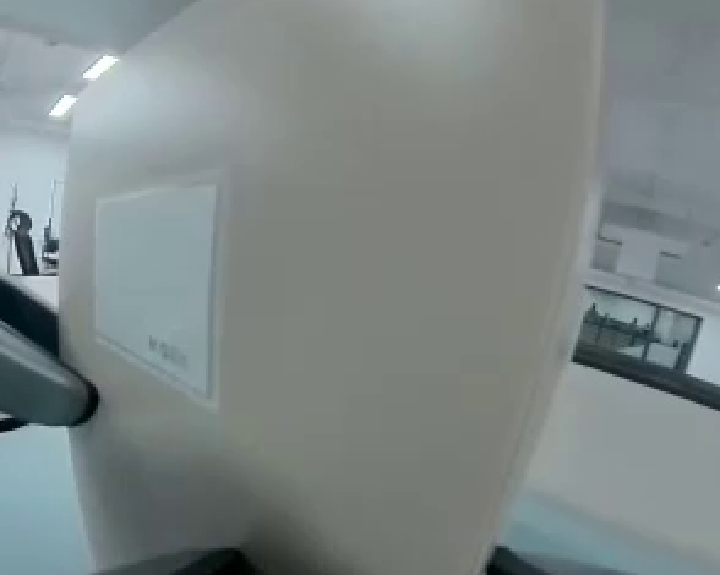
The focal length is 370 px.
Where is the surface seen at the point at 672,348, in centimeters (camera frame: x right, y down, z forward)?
(614.1, 92.0, 591.9)

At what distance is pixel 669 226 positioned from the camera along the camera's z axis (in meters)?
5.169

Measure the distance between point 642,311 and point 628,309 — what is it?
29.8cm

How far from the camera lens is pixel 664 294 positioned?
19.536 feet

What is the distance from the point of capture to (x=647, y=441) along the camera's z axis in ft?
1.518

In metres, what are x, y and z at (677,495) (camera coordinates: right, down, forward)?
(0.519, 0.307, 0.419)

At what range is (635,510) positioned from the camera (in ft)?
1.481

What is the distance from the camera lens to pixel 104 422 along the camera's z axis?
130mm

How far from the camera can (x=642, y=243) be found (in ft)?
17.478

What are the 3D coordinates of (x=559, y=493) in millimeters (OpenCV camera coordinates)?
(353, 343, 526)

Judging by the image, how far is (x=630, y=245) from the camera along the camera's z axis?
544.9 centimetres

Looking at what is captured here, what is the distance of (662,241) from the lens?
517.3cm

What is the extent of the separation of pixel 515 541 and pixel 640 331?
7.932 meters

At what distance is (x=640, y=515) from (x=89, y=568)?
2.542 ft

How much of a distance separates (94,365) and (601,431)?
0.663m

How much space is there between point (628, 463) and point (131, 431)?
67.5 centimetres

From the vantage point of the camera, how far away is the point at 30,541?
9.47 inches

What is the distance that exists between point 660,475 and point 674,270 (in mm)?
7116
